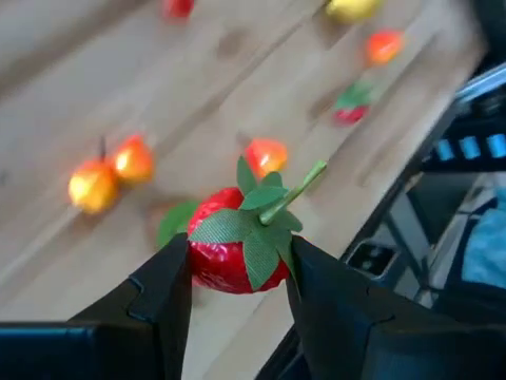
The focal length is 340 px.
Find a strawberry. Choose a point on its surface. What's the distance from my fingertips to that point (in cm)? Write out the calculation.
Where the fingertips would meet: at (236, 252), depth ≈ 11.0 cm
Strawberry: at (242, 223), depth ≈ 9.2 cm
Forward = object depth - fingertip depth = 9.2 - 11.0 = -1.8 cm
Right of the fingertips ≈ 0.0 cm
Down from the fingertips ≈ -1.1 cm
Total distance = √(forward² + right² + down²) = √((-1.8)² + 0.0² + (-1.1)²) = 2.1 cm
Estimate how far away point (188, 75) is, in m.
0.282
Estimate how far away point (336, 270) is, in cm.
7.7
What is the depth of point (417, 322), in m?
0.056
